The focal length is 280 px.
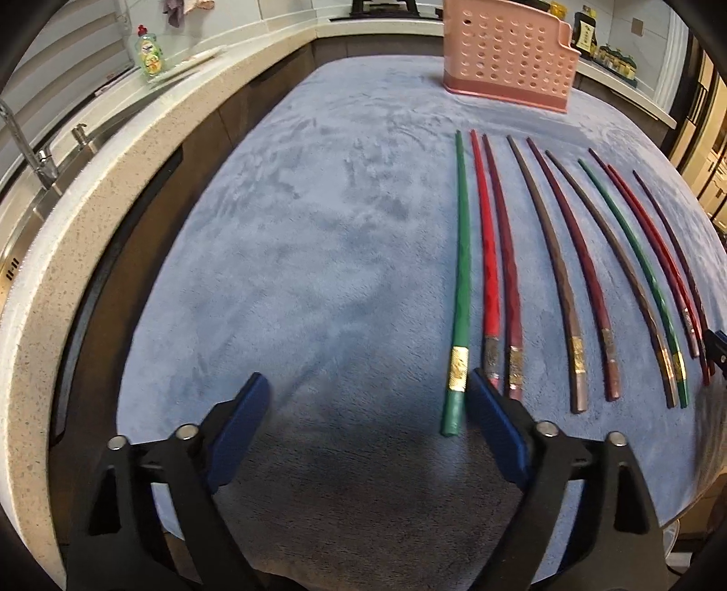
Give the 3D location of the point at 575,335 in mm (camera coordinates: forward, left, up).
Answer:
(113, -109, -21)

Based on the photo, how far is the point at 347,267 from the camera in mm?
150

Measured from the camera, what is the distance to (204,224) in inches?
7.19

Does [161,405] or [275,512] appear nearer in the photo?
[275,512]

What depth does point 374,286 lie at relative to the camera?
0.469 feet

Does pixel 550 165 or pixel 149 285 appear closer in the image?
pixel 550 165

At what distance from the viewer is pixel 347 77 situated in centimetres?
32.6

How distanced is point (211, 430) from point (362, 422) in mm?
63

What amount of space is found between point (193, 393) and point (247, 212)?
0.13 metres

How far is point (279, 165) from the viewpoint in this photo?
0.21 meters

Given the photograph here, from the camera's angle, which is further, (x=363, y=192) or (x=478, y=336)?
(x=363, y=192)

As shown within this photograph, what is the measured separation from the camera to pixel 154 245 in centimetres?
21.5

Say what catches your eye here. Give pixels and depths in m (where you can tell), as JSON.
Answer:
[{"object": "speckled counter", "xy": [113, 191]}, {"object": "blue-grey plush cloth", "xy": [317, 227], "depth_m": 0.166}, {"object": "green soap bottle", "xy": [150, 49]}, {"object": "pink perforated holder", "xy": [508, 54]}]

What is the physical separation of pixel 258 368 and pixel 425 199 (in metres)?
0.14

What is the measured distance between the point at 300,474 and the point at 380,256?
116 millimetres

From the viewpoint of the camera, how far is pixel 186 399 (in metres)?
0.12

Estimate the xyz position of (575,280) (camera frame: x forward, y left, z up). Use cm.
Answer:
(13.3, -12.7, 0.9)

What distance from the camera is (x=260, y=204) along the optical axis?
0.18 meters
